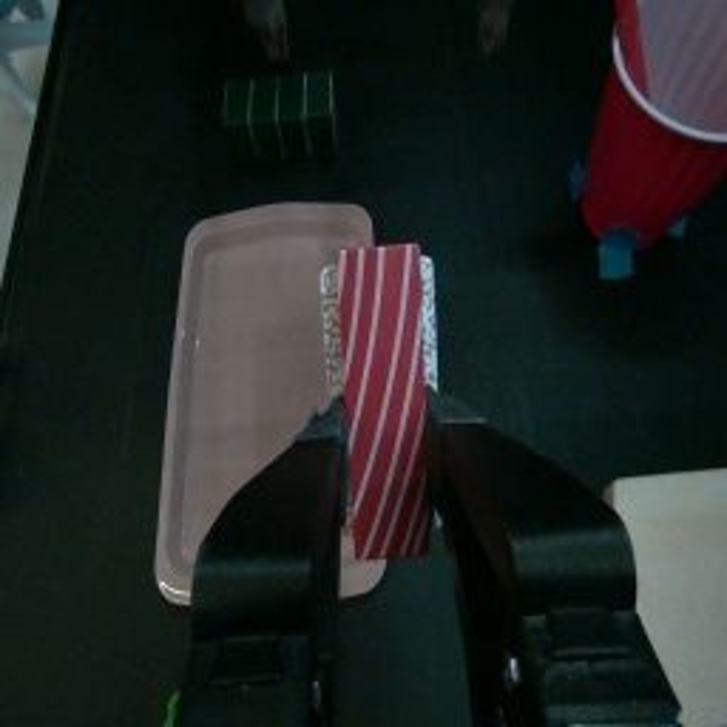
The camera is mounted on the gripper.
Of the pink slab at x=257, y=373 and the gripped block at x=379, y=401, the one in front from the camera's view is the gripped block.
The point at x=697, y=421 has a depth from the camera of 26.6 cm.
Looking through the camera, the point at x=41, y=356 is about 31.5 cm away.
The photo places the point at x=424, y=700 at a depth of 23.4 cm.
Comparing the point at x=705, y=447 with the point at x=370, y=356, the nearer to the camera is the point at x=370, y=356.
